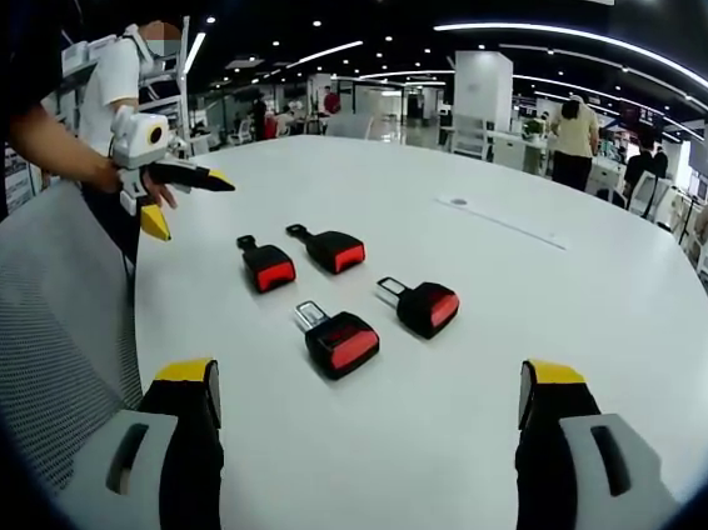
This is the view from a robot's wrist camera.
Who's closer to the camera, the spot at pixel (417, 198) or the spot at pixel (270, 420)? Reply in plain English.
In the comparison between the spot at pixel (417, 198) and the spot at pixel (270, 420), the closer to the camera is the spot at pixel (270, 420).
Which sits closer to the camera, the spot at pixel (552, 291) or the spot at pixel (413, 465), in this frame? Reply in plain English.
Comparing the spot at pixel (552, 291) with the spot at pixel (413, 465), the nearer to the camera is the spot at pixel (413, 465).
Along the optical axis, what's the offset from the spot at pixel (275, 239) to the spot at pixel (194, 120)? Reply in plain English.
Along the optical axis, the spot at pixel (194, 120) is offset behind the spot at pixel (275, 239) by 175.0 inches.
